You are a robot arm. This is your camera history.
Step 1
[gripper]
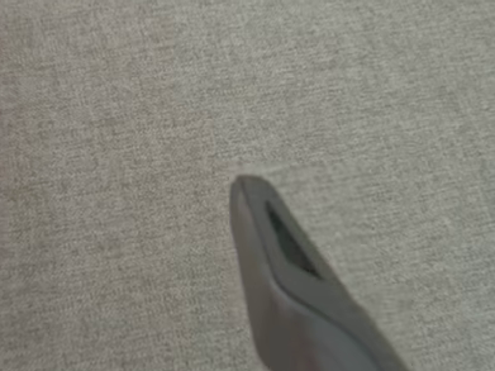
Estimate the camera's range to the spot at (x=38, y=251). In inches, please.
6.3 in
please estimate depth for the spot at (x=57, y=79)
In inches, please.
7.0 in
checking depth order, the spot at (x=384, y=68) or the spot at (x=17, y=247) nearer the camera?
the spot at (x=17, y=247)
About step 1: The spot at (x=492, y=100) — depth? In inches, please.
7.9 in
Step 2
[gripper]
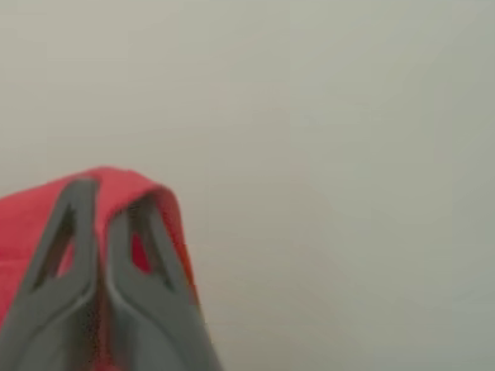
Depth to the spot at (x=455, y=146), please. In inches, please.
14.6 in
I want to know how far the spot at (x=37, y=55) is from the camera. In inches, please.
13.3 in
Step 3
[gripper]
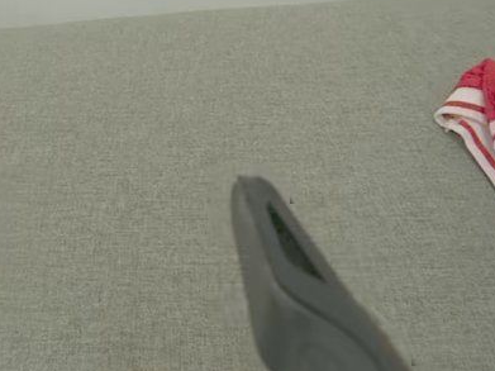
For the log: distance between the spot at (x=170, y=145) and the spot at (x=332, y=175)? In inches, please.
3.2 in
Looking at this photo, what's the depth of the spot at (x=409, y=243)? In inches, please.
10.9 in
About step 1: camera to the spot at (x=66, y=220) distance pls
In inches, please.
6.5 in
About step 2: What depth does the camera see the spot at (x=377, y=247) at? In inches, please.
15.7 in
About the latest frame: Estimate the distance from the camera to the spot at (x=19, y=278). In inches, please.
10.1 in
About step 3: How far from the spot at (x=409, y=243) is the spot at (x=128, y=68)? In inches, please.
8.1 in
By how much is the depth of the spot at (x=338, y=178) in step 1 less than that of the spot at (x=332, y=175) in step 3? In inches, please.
4.9 in
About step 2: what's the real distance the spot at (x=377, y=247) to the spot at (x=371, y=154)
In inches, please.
2.4 in
